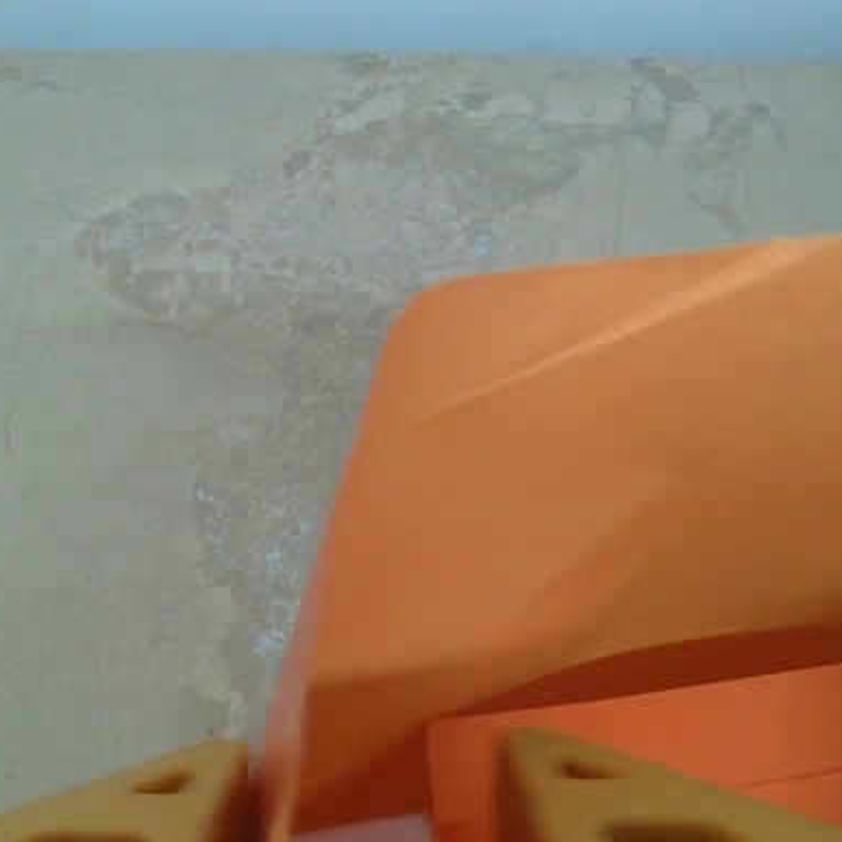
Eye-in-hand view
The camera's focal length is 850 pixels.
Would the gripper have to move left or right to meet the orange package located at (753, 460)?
right
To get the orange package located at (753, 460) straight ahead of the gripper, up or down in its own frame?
up
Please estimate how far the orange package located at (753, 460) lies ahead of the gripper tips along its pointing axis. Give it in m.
0.012
